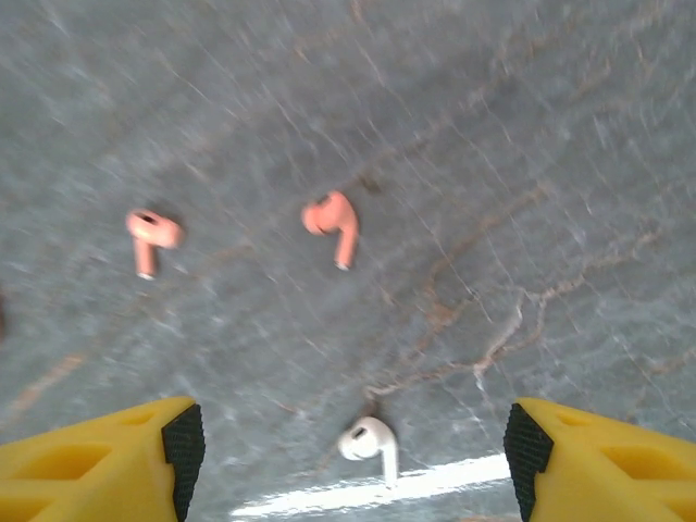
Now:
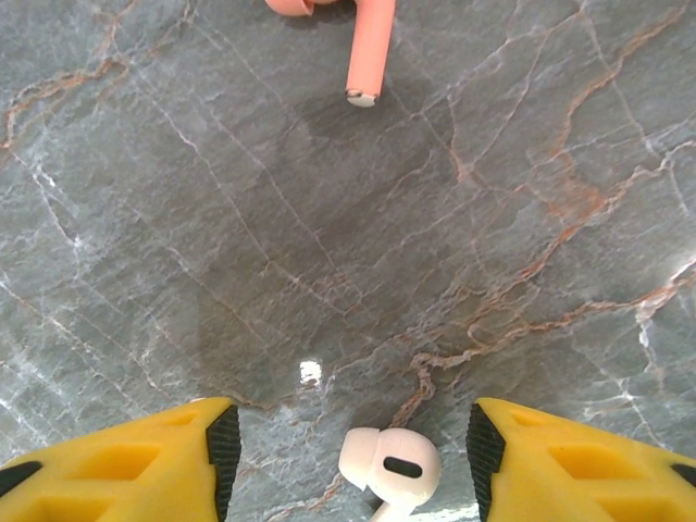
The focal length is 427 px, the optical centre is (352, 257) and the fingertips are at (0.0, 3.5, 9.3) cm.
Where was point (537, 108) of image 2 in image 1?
[418, 272]
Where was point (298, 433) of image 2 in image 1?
[306, 427]
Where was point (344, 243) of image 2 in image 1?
[334, 327]
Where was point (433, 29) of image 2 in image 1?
[374, 240]
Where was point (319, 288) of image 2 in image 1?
[321, 348]
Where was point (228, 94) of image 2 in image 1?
[291, 260]
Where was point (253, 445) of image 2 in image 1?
[282, 433]
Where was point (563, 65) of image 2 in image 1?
[427, 255]
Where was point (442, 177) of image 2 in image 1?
[377, 299]
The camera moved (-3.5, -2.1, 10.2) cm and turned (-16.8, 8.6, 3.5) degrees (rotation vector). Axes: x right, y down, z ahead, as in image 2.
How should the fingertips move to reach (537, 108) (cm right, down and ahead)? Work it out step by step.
Match in image 1: (418, 272)
Lens distortion: small
Corrected for the turn = (418, 272) rotated by (16.8, -8.6, -3.5) degrees = (351, 142)
Shift in x = 351 - 537 = -186 px
Pixels from centre = 351 - 352 = -1 px
Depth = (focal length × move right - pixels from centre × move ahead) / shift = (427 × (-3.5) - (-1) × 10.2) / (-186) = (-1494.5 - (-10.2)) / (-186) = -1484.3 / (-186) = 8.0 cm
Right of the camera = (x - centre x) × depth / focal length = (537 - 352) × 8.0 / 427 = 3.5 cm
Down from the camera = (y - centre y) × depth / focal length = (108 - 257) × 8.0 / 427 = -2.8 cm
From the fingertips = (right, down, depth) - fingertips = (3.5, -2.8, 8.0) - (0.0, 3.5, 9.3) = (3.5, -6.3, -1.3) cm
Is that point where the fingertips would close? no
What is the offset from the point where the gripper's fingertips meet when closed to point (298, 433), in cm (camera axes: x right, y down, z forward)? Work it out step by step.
Match in image 1: (306, 427)
Lens distortion: small
Corrected for the turn = (306, 427) rotated by (16.8, -8.6, -3.5) degrees = (251, 300)
Shift in y = 300 - 433 = -133 px
Pixels from centre = 300 - 257 = 43 px
Depth = (focal length × move down - pixels from centre × move ahead) / shift = (427 × (-2.1) - 43 × 10.2) / (-133) = (-896.7 - 438.6) / (-133) = -1335.3 / (-133) = 10.0 cm
Right of the camera = (x - centre x) × depth / focal length = (298 - 352) × 10.0 / 427 = -1.3 cm
Down from the camera = (y - centre y) × depth / focal length = (433 - 257) × 10.0 / 427 = 4.1 cm
From the fingertips = (right, down, depth) - fingertips = (-1.3, 4.1, 10.0) - (0.0, 3.5, 9.3) = (-1.3, 0.6, 0.7) cm
Is that point where the fingertips would close? yes
